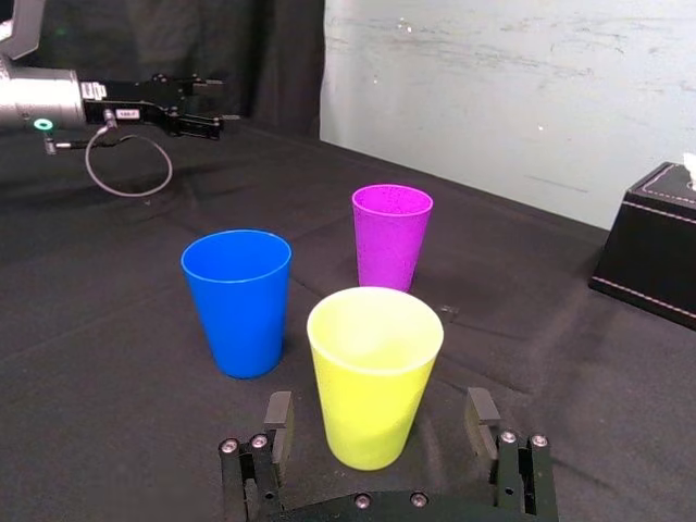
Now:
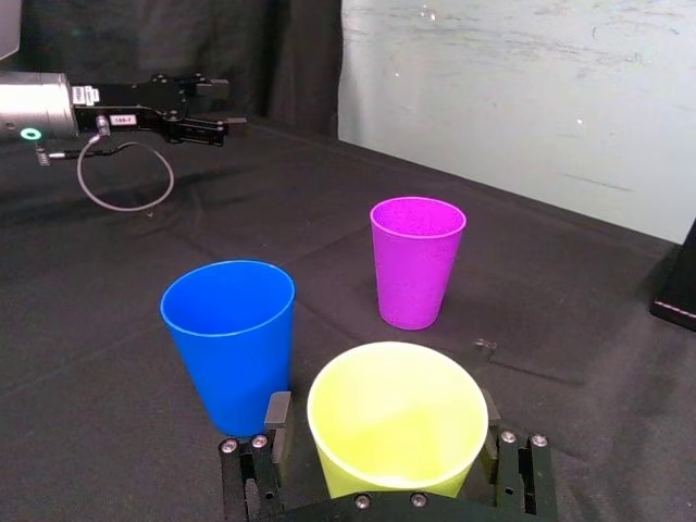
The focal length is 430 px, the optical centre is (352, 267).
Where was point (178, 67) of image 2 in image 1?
[170, 68]
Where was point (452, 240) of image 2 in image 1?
[422, 219]
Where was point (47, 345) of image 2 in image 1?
[65, 309]
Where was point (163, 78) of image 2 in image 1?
[163, 78]
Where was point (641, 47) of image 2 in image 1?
[591, 63]
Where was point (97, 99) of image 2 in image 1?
[104, 94]
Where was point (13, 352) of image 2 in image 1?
[35, 315]
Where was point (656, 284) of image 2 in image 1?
[594, 263]
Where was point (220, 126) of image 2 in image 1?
[216, 122]
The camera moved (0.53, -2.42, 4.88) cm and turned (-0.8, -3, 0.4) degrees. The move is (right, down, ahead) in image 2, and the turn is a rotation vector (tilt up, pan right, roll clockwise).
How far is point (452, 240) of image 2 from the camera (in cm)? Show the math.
Same point in image 1: (422, 219)
Lens distortion: small
Without the rotation = (422, 219) rotated by (0.8, 3, -0.4) degrees = (445, 212)
Disparity in y = 212 − 240 = -28 px
Pixels from centre = 212 − 267 = -55 px
Depth = (focal length × move down − pixels from centre × move ahead) ÷ disparity = (430 × (-2.42) − (-55) × 4.88) ÷ (-28) = (-1040.6 − (-268.4)) ÷ (-28) = -772.2 ÷ (-28) = 27.6 cm
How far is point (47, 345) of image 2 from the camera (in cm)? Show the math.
Same point in image 1: (65, 309)
Lens distortion: small
Without the rotation = (65, 309) rotated by (0.8, 3, -0.4) degrees = (97, 304)
Disparity in x = 97 − 47 = 50 px
Pixels from centre = 97 − 352 = -255 px
Depth = (focal length × move right − pixels from centre × move ahead) ÷ disparity = (430 × 0.53 − (-255) × 4.88) ÷ 50 = (227.9 − (-1244.4)) ÷ 50 = 1472.3 ÷ 50 = 29.4 cm
